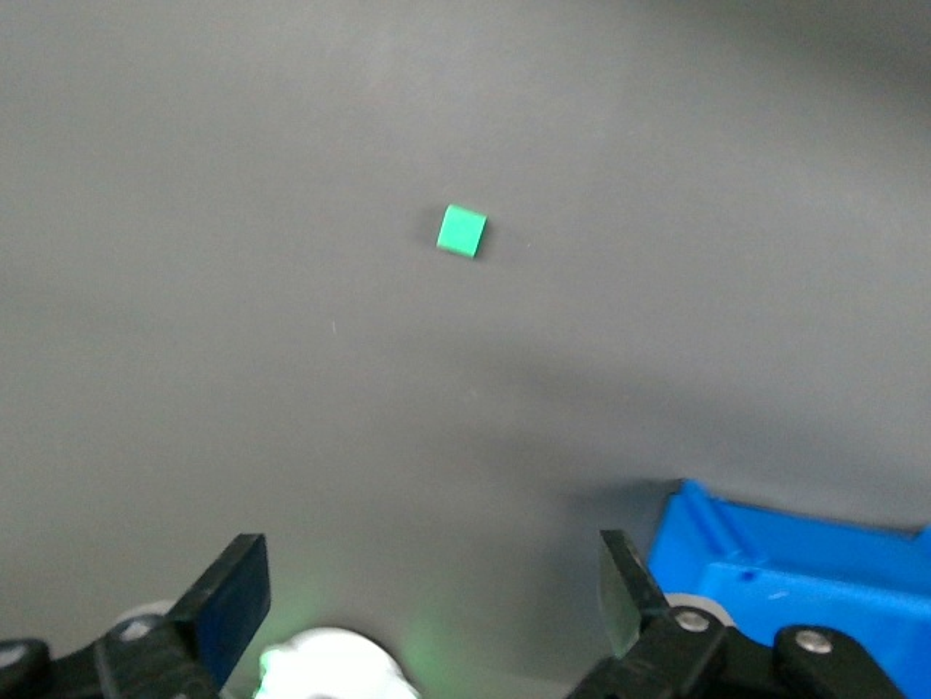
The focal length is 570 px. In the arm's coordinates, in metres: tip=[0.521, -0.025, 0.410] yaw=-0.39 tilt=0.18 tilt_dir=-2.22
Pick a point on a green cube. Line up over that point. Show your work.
Green cube: at (463, 226)
Where the gripper would land: (478, 308)
Gap right in the image ~ -0.013 m
Gap up in the image ~ 0.081 m
Image right, in the arm's axes = (cos(yaw), sin(yaw)) = (cos(-0.39), sin(-0.39)) = (0.925, -0.380)
Image up, in the arm's axes = (-sin(yaw), cos(yaw)) = (0.380, 0.925)
Move = gap right * image right + gap up * image up = -0.013 * (0.925, -0.380) + 0.081 * (0.380, 0.925) = (0.019, 0.080) m
New position = tip + move = (0.521, -0.025) + (0.019, 0.080) = (0.540, 0.055) m
Length of the move = sqrt(0.019**2 + 0.080**2) = 0.082 m
Lined up before the move (within 0.02 m)? 0.082 >= 0.02, so no
